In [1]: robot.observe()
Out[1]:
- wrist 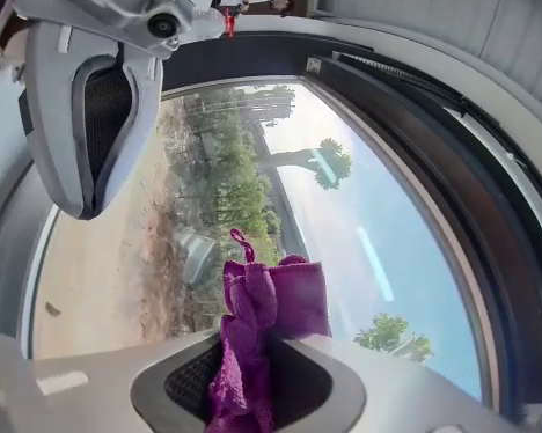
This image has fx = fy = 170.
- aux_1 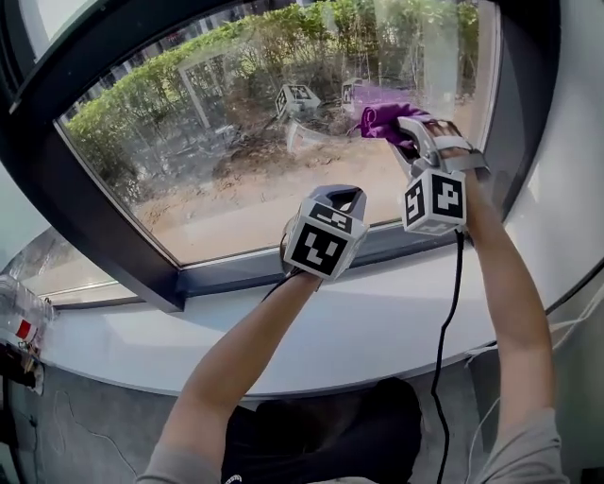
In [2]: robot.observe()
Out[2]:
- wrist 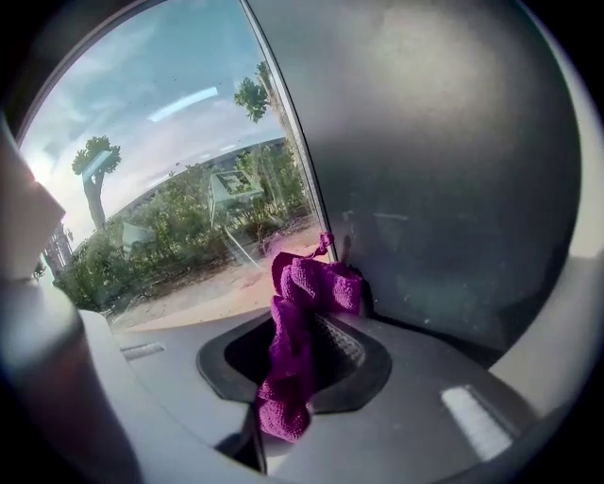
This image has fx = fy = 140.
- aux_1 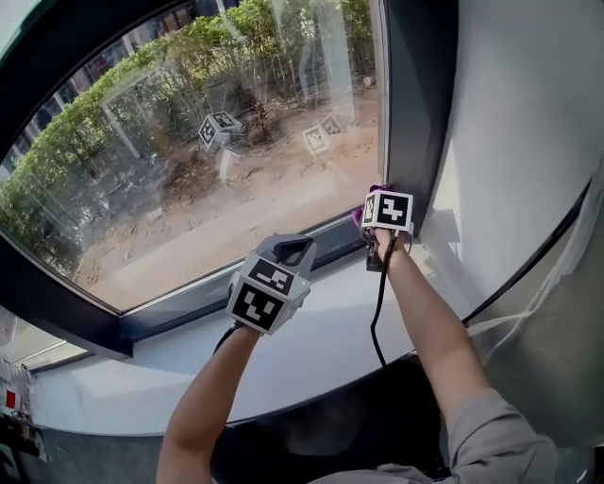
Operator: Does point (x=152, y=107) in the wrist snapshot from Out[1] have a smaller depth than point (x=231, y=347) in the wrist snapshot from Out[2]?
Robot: No
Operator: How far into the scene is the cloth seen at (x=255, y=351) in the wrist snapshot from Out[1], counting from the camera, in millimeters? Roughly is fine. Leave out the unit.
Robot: 81
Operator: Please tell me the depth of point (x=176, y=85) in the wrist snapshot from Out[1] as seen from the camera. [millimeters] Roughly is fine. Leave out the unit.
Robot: 411
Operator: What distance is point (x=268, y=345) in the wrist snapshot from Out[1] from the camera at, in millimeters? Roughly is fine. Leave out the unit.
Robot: 86
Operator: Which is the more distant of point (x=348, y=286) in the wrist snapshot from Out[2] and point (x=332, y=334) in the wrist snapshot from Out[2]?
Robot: point (x=348, y=286) in the wrist snapshot from Out[2]
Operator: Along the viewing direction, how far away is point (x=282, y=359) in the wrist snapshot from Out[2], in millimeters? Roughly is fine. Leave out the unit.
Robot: 69
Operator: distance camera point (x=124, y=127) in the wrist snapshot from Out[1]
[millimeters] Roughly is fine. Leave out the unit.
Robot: 89
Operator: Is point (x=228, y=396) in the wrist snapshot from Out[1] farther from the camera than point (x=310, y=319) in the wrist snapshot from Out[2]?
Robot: No
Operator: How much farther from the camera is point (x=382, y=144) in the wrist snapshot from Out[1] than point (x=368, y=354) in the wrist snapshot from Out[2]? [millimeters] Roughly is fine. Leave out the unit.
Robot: 238
